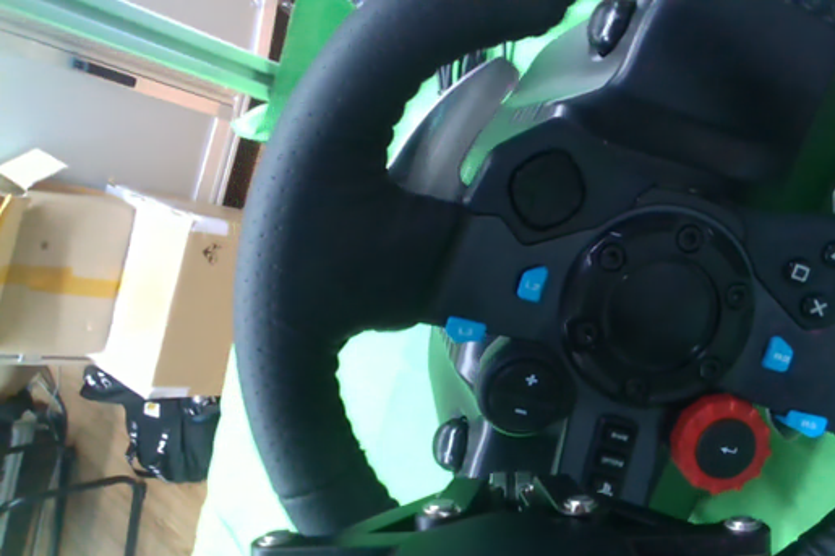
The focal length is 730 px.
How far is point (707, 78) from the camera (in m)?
0.297
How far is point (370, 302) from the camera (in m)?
0.226
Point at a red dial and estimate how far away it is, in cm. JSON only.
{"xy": [719, 438], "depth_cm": 26.0}
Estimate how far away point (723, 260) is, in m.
0.259
